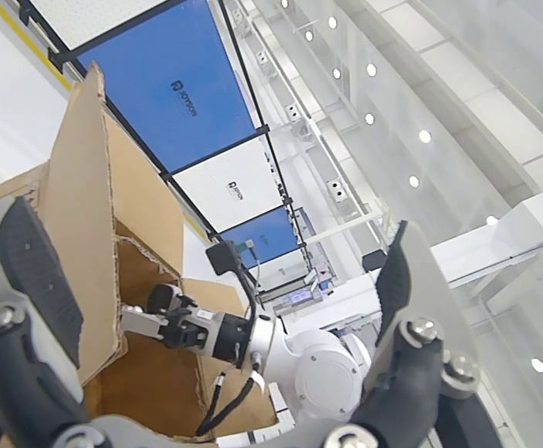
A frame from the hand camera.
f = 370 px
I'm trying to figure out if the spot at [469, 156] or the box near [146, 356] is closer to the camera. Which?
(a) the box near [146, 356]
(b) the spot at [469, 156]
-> a
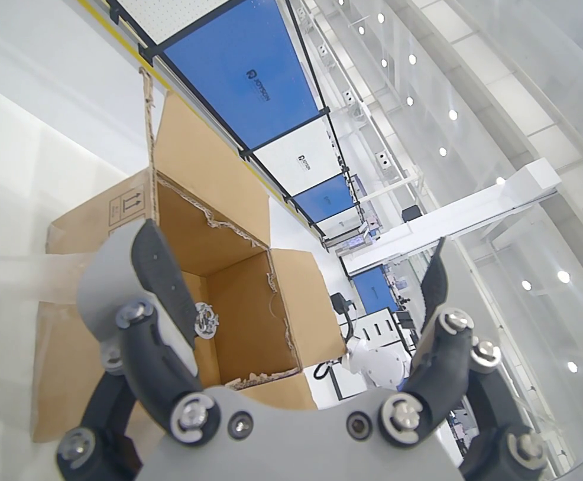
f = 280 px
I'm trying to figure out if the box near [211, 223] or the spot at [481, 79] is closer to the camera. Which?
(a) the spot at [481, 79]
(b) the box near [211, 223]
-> b
